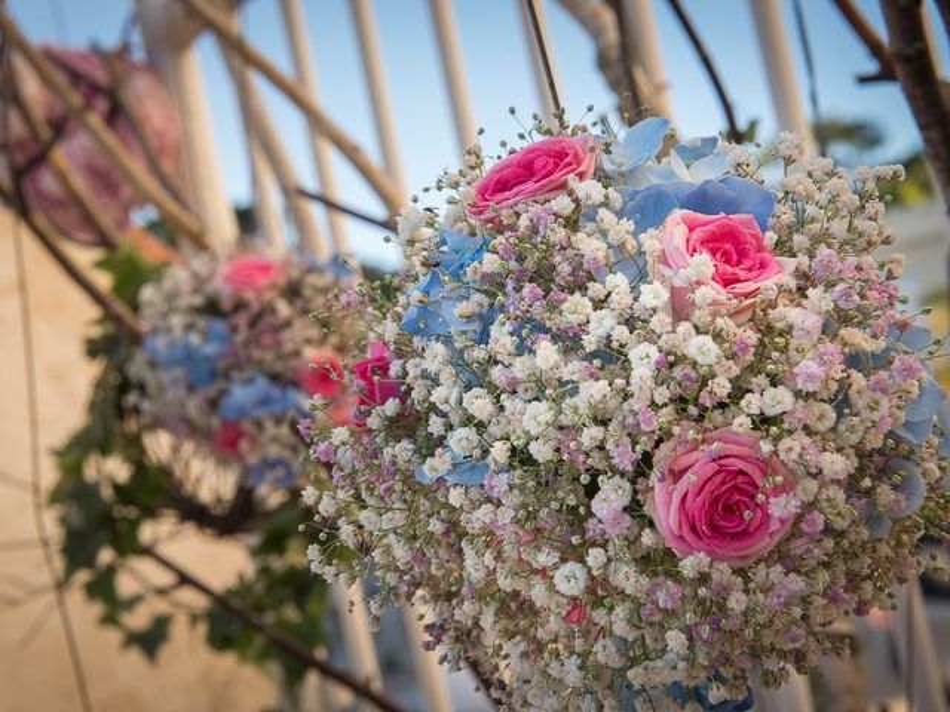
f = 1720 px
Input: Using depth, how far is the pink rose bloom @ (720, 499) from the surface at (781, 420), in meters?
Output: 0.041
Input: Find the distance between the pink rose bloom @ (720, 499) and the camera. (in meters)
Output: 0.670
Input: Calculate the distance from the surface at (665, 444) to the light blue flower @ (698, 200). (in meters)
Output: 0.108
Input: What's the camera's distance to the surface at (472, 361), in meters?
Output: 0.712
Input: how far away is the surface at (472, 361) from the surface at (909, 413)
(in meters)
Output: 0.179
Input: In this picture, how far from the camera is the light blue flower @ (698, 200), in meters?
Output: 0.716
Input: Compute the depth of the surface at (781, 420) in camera coordinates. (in meters)
Output: 0.680
